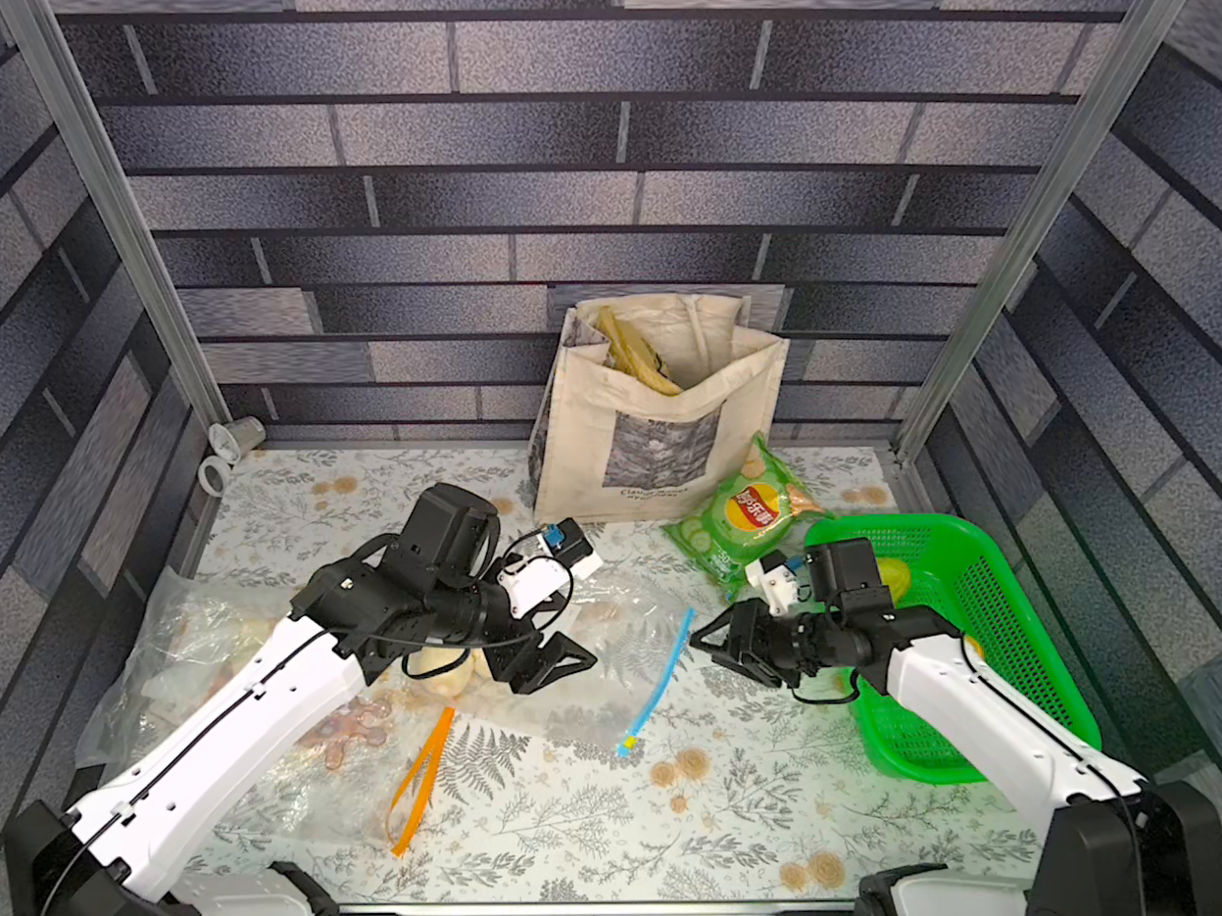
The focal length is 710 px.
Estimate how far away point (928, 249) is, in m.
0.998
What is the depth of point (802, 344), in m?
1.121
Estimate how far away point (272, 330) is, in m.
1.093
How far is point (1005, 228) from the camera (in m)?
0.971
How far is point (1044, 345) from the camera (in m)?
0.945
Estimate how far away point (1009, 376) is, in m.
1.016
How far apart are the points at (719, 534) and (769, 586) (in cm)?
21.9
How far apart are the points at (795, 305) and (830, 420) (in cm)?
26.8
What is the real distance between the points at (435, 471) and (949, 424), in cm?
85.0
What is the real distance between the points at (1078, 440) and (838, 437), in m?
0.418
